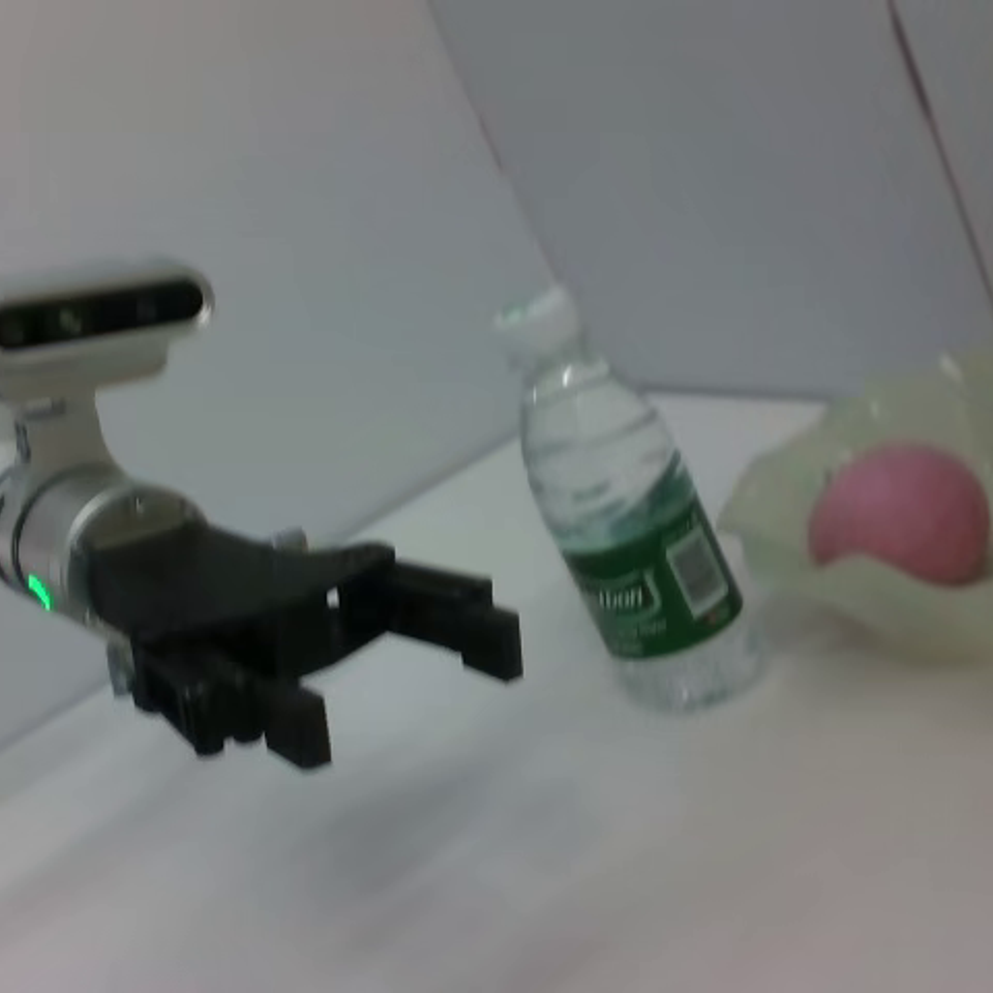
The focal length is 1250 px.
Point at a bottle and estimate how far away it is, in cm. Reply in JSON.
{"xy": [609, 476], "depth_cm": 47.8}
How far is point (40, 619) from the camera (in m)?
0.858
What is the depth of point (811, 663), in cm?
50.8
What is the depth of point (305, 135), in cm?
87.5
